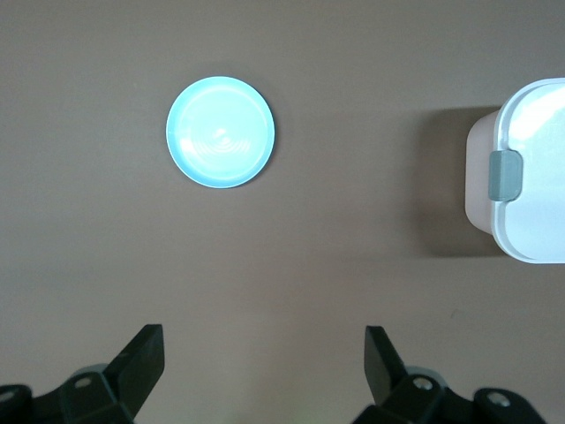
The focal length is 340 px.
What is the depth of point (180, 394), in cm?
66.5
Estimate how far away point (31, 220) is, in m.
0.63
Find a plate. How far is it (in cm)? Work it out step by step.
Pixel: (221, 125)
Edge pixels: (220, 76), (220, 187)
Span in pixels = 187 - 76 = 111 px
Physical span ≈ 18.6 cm
Distance = focal length * physical span / span in pixels = 340 * 18.6 / 111 = 57.0 cm
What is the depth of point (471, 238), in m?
0.60
